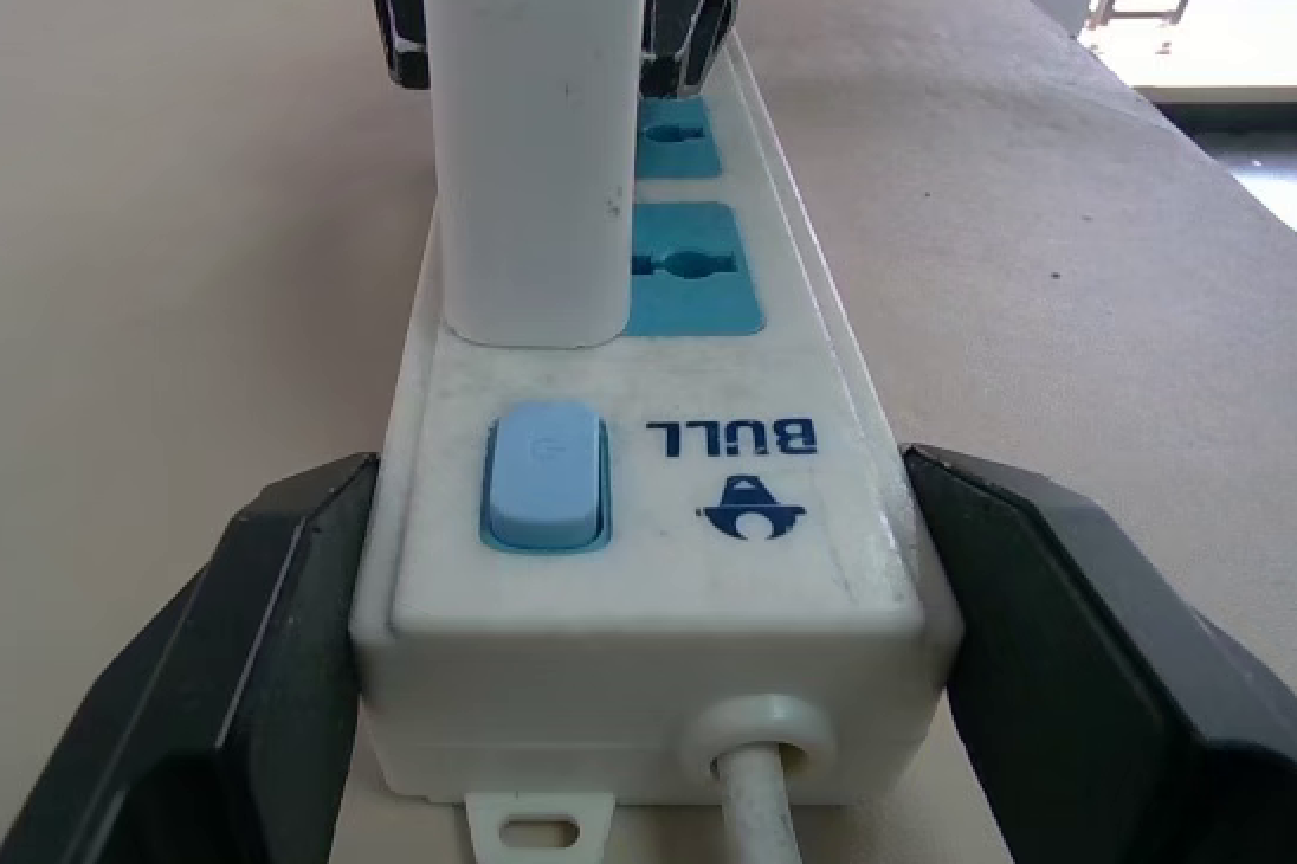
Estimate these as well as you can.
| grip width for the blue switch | 0.5 in |
